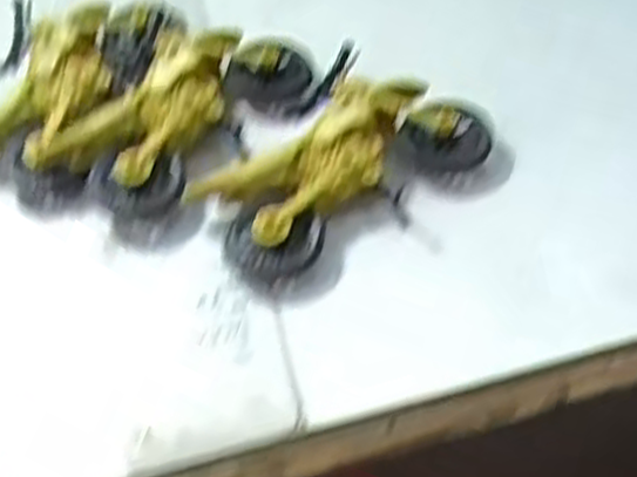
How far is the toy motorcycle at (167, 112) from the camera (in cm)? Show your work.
Endpoints: (23, 163), (312, 69)
Real span ≈ 13.3 cm
Apparent span = √((312 - 23)² + (163 - 69)²) = 304 px
Focal length ≈ 930 px
Distance = focal length · real span / apparent span = 930 · 13.3 / 304 = 40.7 cm
